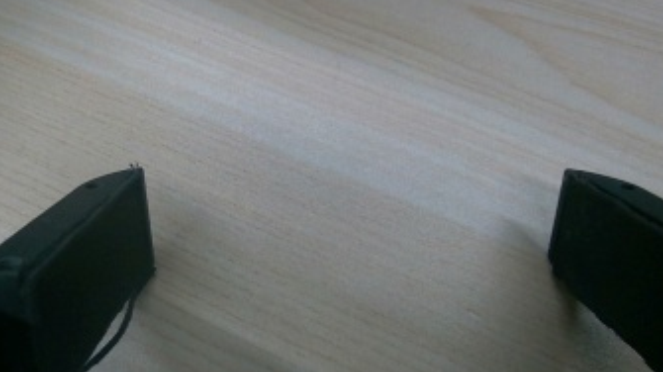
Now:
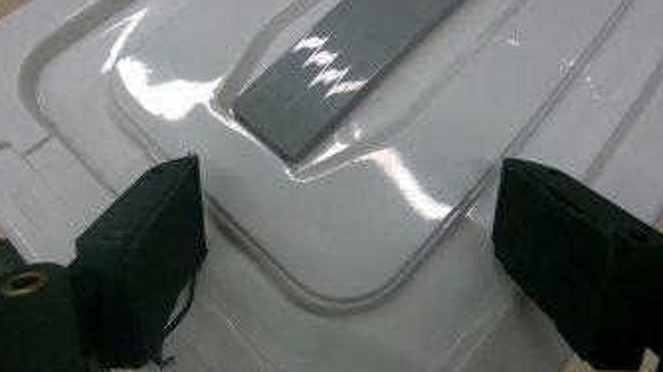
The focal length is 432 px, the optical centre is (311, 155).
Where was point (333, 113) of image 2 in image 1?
out of view
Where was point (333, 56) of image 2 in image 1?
out of view
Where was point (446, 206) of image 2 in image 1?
out of view
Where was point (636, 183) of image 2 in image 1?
out of view
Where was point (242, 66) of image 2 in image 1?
out of view
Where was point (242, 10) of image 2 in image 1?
out of view
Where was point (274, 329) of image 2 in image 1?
out of view
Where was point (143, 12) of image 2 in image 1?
out of view
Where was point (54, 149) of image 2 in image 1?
out of view
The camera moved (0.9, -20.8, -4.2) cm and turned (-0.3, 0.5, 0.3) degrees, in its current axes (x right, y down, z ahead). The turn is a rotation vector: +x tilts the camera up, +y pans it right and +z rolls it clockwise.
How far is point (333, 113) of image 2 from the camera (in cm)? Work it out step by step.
Match in image 1: out of view, so can't triangulate
Depth: about 14.7 cm
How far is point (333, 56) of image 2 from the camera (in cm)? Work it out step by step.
Match in image 1: out of view, so can't triangulate
Depth: about 16.4 cm
